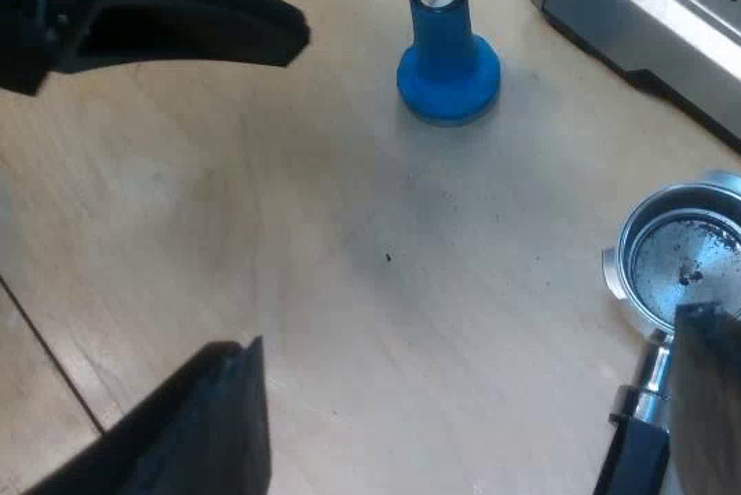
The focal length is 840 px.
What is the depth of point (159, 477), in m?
0.08
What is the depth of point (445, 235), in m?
0.38
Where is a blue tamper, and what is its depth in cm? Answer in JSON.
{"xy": [448, 72], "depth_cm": 39.2}
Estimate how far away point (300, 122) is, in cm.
42.0
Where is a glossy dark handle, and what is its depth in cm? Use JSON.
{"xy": [631, 476], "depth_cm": 29.8}
